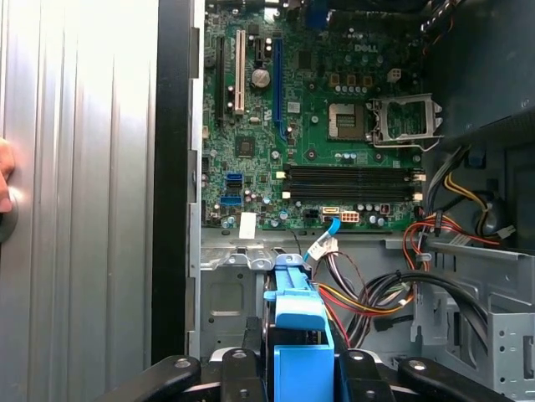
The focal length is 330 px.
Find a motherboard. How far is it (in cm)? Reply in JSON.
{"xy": [307, 121], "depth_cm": 35.6}
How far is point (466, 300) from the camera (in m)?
0.271
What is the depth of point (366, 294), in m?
0.316
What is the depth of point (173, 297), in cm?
19.0
